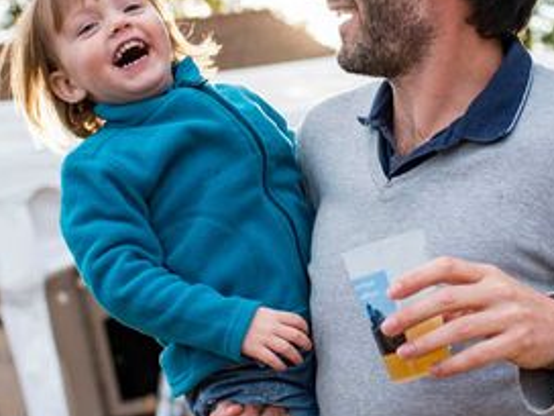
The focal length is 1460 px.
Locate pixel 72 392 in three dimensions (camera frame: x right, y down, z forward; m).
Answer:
(-1.79, 1.61, 13.00)

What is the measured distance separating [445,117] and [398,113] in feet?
0.25

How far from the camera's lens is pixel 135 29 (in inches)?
86.5

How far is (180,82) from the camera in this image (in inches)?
87.8

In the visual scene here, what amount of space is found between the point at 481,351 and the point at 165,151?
29.2 inches

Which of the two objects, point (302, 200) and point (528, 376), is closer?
point (528, 376)

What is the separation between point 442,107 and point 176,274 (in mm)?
436

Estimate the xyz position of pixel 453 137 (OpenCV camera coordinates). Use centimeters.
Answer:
(21, -8, 175)

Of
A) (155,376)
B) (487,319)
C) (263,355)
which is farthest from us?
(155,376)

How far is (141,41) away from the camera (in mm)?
2187

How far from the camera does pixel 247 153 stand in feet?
6.71

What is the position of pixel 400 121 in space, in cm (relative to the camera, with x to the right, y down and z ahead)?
(16, -11, 189)

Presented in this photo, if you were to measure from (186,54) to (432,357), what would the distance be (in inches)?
37.3

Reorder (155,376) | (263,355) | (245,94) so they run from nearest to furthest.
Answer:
(263,355)
(245,94)
(155,376)

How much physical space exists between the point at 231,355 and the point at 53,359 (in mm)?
4559

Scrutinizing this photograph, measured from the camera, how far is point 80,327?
44.6 feet

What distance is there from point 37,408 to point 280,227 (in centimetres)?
461

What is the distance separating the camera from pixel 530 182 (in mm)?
1665

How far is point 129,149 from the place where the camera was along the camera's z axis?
80.9 inches

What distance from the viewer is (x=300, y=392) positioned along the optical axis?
75.2 inches

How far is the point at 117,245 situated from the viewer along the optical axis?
1994 millimetres

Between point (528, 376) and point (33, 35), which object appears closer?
point (528, 376)
